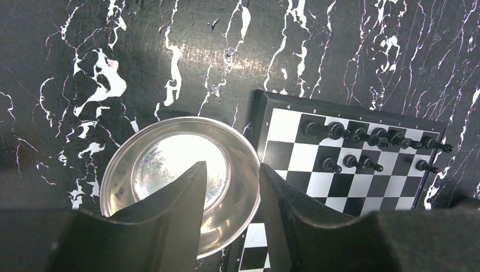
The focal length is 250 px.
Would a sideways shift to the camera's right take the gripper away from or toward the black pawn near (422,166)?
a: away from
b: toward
b
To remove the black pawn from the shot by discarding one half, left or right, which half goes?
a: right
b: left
a
